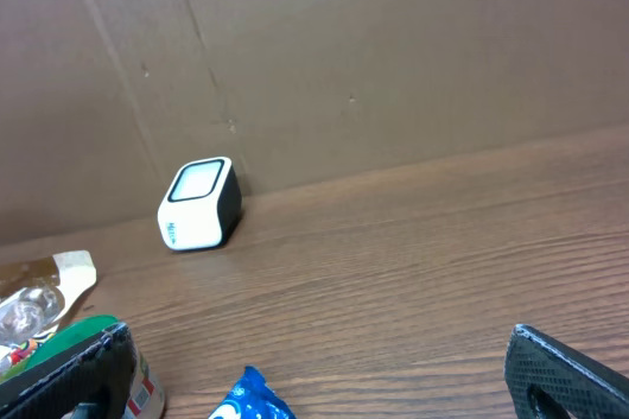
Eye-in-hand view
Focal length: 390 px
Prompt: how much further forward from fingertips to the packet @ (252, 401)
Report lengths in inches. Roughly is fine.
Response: Approx. 4 inches.

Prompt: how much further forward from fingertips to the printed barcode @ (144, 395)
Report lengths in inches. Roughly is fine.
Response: Approx. 5 inches.

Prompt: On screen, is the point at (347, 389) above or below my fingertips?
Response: Below.

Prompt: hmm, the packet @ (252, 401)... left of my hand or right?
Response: Left.

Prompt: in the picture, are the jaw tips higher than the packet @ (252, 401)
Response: Yes.

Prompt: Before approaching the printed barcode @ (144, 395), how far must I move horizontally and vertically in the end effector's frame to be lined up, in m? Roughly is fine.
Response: Left: 0.13 metres / down: 0.18 metres.

